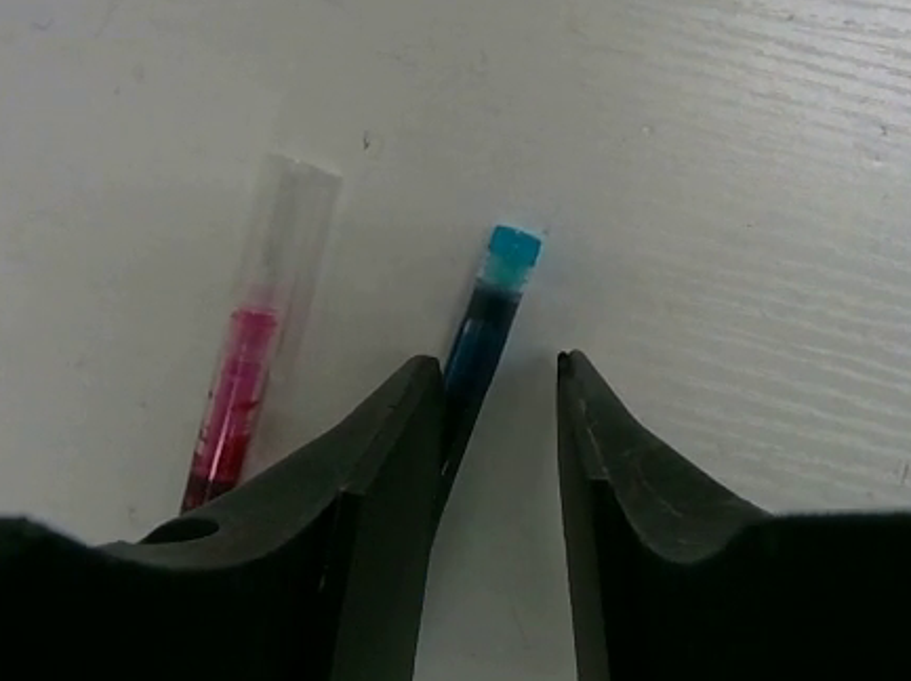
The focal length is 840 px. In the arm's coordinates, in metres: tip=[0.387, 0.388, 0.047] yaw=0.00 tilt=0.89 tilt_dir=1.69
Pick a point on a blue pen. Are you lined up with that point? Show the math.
Blue pen: pixel (512, 251)
Spot straight below the gripper: (507, 364)
Gap right in the image ≈ 0.001 m
Gap up in the image ≈ 0.022 m
Image right, in the arm's axes = (cos(yaw), sin(yaw)) = (cos(0.00), sin(0.00)) = (1.000, 0.000)
Image up, in the arm's axes = (-sin(yaw), cos(yaw)) = (0.000, 1.000)
Move = gap right × image right + gap up × image up = 0.001 × (1.000, 0.000) + 0.022 × (0.000, 1.000) = (0.001, 0.022) m
Target = tip + move = (0.387, 0.388) + (0.001, 0.022) = (0.388, 0.410) m
Distance to move = √(0.001² + 0.022²) = 0.022 m
Lined up (within 0.02 m)? 0.022 ≥ 0.02, so no
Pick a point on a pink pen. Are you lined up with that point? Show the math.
Pink pen: pixel (297, 194)
Spot straight below the gripper: (507, 364)
Gap right in the image ≈ -0.041 m
Gap up in the image ≈ 0.033 m
Image right, in the arm's axes = (cos(yaw), sin(yaw)) = (cos(0.00), sin(0.00)) = (1.000, 0.000)
Image up, in the arm's axes = (-sin(yaw), cos(yaw)) = (0.000, 1.000)
Move = gap right × image right + gap up × image up = -0.041 × (1.000, 0.000) + 0.033 × (0.000, 1.000) = (-0.041, 0.033) m
Target = tip + move = (0.387, 0.388) + (-0.041, 0.033) = (0.346, 0.421) m
Distance to move = √((-0.041)² + 0.033²) = 0.053 m
Lined up (within 0.02 m)? 0.053 ≥ 0.02, so no
